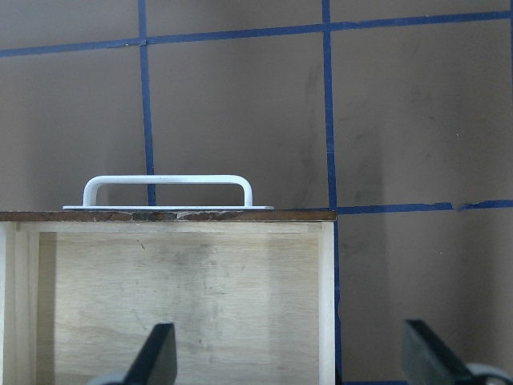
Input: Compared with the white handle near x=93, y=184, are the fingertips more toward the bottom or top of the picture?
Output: bottom
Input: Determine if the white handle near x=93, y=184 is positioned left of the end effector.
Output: yes
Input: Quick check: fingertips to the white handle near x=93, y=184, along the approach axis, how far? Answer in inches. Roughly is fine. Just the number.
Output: 8
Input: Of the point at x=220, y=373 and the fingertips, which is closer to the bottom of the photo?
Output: the point at x=220, y=373
